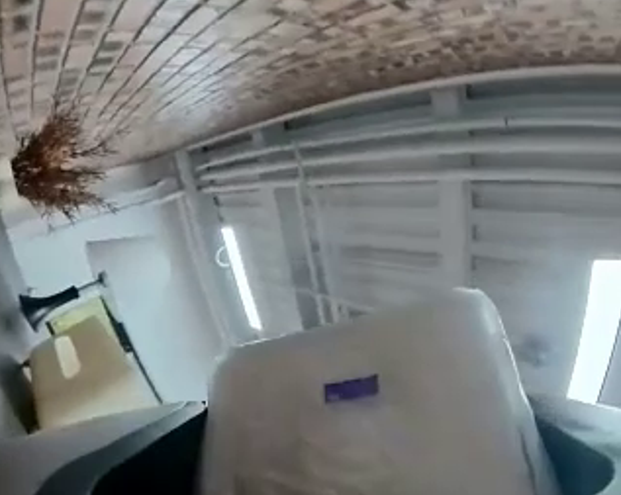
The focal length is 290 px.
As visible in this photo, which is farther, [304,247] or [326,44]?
[304,247]

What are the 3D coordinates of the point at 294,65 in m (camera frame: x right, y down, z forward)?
(-0.056, -0.537, 0.795)

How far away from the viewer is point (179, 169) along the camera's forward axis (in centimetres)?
316.7

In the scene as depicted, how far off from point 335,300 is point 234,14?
8.360 ft

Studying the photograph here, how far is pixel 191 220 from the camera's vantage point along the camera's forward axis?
3383mm

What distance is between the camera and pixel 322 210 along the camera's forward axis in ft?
8.669

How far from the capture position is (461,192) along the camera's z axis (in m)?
1.629

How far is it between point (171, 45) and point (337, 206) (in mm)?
2076

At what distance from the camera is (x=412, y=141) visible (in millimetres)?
1519

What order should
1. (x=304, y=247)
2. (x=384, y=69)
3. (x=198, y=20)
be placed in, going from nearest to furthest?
(x=198, y=20) < (x=384, y=69) < (x=304, y=247)

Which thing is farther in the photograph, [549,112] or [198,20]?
[549,112]

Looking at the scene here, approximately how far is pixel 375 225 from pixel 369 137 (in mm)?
860

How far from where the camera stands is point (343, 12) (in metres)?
0.468

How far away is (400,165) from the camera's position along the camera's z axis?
1668 mm

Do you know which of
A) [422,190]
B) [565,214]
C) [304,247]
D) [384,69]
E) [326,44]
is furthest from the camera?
[304,247]

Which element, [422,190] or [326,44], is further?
[422,190]

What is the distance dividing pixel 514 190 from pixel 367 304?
5.271 feet

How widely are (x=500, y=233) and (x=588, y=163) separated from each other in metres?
0.731

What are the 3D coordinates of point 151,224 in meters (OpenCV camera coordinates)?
(-1.928, -0.281, 3.422)

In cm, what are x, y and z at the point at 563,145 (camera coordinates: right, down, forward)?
(109.5, -45.5, 98.5)

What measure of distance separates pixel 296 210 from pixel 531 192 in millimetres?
1964

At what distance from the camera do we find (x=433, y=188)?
1.895 metres

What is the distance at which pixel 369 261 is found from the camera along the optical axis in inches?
98.46
